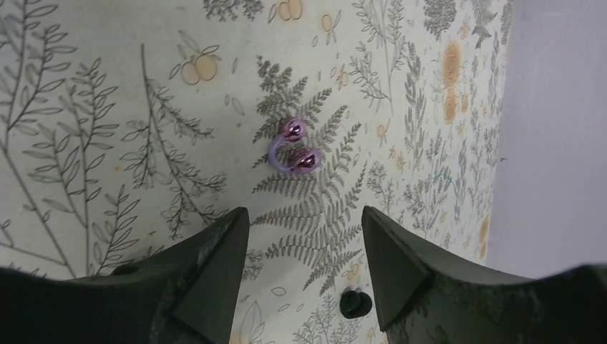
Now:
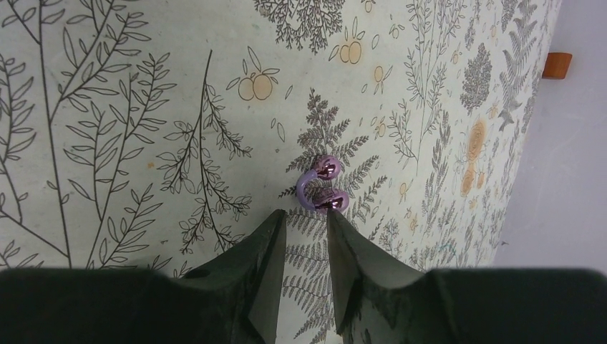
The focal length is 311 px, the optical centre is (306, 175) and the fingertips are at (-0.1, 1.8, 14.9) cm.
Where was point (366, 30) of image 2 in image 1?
out of view
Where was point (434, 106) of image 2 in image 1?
[396, 41]
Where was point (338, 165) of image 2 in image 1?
[303, 124]
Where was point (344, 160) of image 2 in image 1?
[310, 117]
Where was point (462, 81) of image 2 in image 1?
[422, 7]
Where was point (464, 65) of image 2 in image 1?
out of view
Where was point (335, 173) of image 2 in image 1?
[302, 133]
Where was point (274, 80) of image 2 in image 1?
[216, 57]
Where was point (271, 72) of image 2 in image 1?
[211, 50]
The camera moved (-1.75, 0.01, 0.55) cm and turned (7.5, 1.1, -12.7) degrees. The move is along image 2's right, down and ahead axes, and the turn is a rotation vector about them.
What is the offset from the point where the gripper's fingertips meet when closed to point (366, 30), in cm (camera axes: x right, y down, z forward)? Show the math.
Match in image 1: out of view, so can't triangulate
Estimated depth ≈ 16.2 cm
Right of the camera = (x - centre x) × depth / focal length = (366 - 306) × 16.2 / 311 = 3.1 cm
Down from the camera = (y - centre y) × depth / focal length = (30 - 175) × 16.2 / 311 = -7.6 cm
From the fingertips = (right, down, depth) - fingertips = (3.1, -7.6, 16.2) - (-0.1, 1.8, 14.9) = (3.2, -9.4, 1.3) cm
Between the fingers? no
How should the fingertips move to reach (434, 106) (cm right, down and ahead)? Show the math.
Match in image 1: (396, 41)
Lens distortion: small
Corrected for the turn = (396, 41) rotated by (-7.5, -1.1, 12.7) degrees = (408, 108)
Parallax in x = 408 - 434 = -26 px
Pixels from centre = 408 - 306 = 102 px
Depth = (focal length × move right - pixels from centre × move ahead) / parallax = (311 × (-1.75) - 102 × 0.55) / (-26) = (-544.25 - 56.1) / (-26) = -600.35 / (-26) = 23.1 cm
Right of the camera = (x - centre x) × depth / focal length = (434 - 306) × 23.1 / 311 = 9.5 cm
Down from the camera = (y - centre y) × depth / focal length = (106 - 175) × 23.1 / 311 = -5.1 cm
From the fingertips = (right, down, depth) - fingertips = (9.5, -5.1, 23.1) - (-0.1, 1.8, 14.9) = (9.6, -6.9, 8.2) cm
Between the fingers? no
